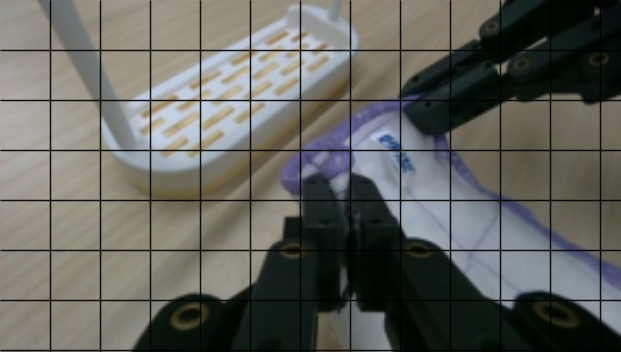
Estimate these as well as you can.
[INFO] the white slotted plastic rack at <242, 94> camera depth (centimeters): 18
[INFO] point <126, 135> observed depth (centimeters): 13
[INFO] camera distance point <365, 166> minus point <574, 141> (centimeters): -10
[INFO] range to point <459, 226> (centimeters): 15
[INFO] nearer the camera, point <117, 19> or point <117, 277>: point <117, 277>
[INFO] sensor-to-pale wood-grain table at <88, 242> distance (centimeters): 14
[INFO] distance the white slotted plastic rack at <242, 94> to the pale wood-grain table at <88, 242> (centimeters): 11
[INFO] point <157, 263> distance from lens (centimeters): 14
